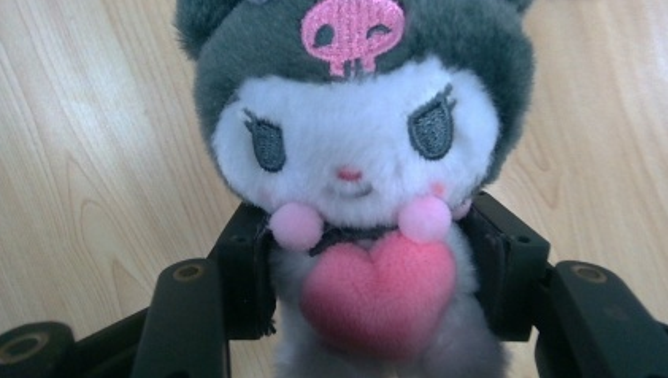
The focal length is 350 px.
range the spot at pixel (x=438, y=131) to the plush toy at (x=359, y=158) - 1.6 cm.
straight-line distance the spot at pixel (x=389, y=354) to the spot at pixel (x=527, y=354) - 22.2 cm.
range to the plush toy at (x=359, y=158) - 6.7 cm.
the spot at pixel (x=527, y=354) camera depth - 23.4 cm.
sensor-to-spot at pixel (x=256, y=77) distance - 6.7 cm.
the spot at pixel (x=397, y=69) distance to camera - 6.3 cm.
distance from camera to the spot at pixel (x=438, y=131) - 6.7 cm.
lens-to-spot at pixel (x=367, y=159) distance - 6.7 cm.
